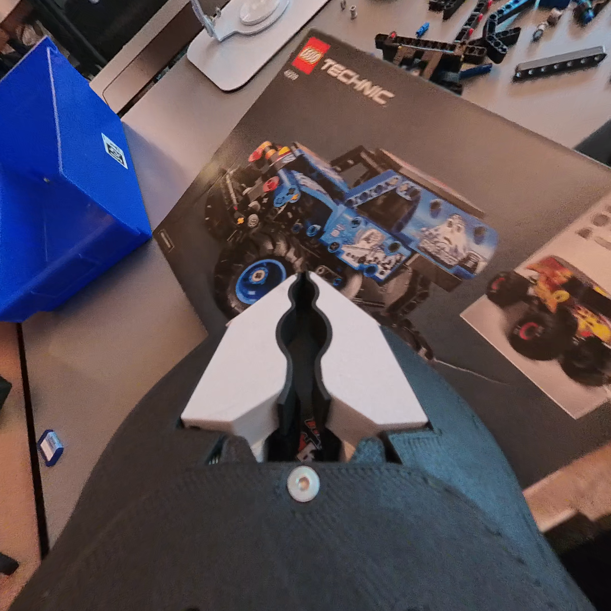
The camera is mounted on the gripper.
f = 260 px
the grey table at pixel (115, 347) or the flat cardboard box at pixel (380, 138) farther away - The grey table
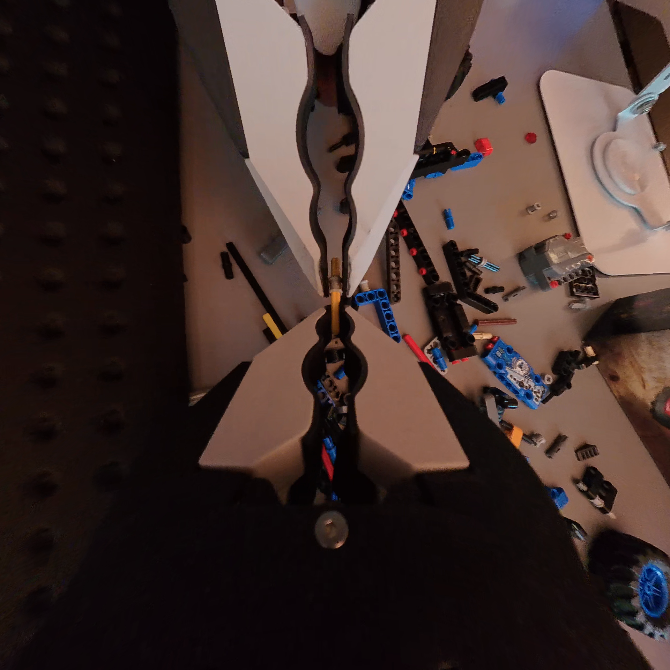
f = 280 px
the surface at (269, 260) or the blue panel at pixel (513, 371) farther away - The blue panel at pixel (513, 371)
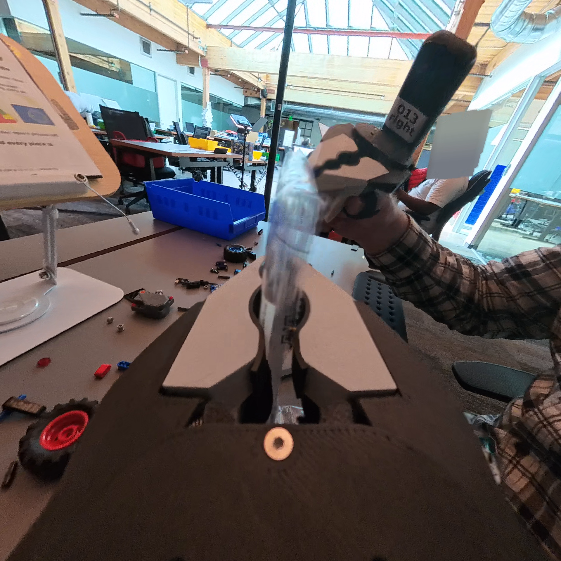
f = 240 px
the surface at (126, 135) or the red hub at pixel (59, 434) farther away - The surface at (126, 135)
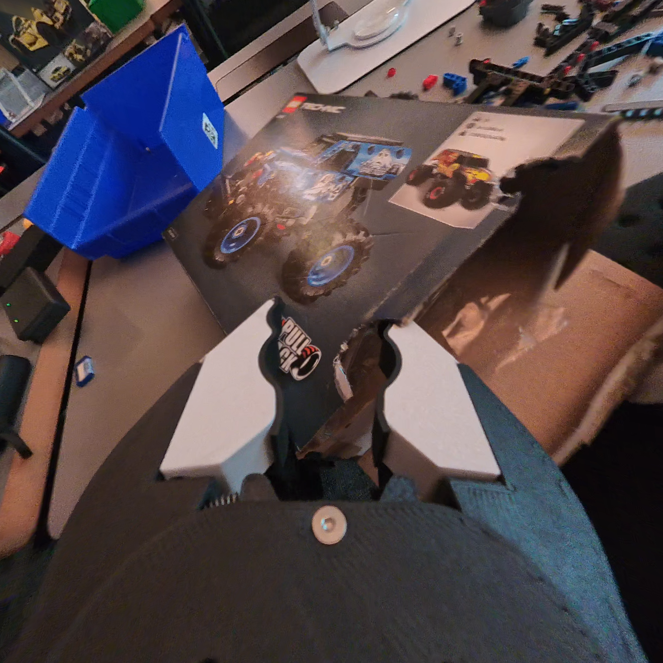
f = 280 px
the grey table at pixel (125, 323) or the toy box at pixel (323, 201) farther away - The grey table
